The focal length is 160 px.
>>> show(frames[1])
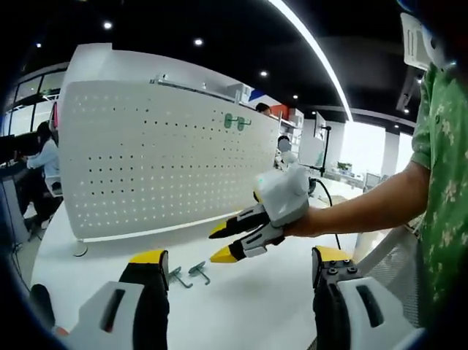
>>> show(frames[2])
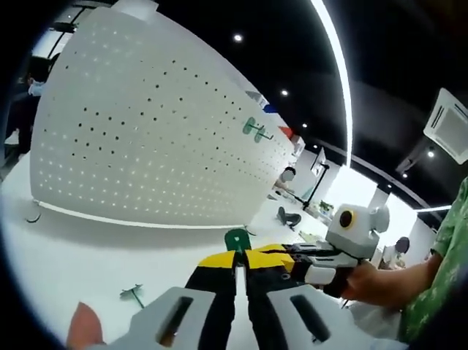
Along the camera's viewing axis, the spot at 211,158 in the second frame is 34 cm out.
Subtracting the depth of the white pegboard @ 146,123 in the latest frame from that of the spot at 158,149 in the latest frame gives 4 cm.
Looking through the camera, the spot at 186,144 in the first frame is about 36 cm away.
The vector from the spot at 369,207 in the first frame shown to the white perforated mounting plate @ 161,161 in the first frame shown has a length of 43 cm.
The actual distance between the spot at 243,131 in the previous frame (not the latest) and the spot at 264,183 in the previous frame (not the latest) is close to 32 cm.
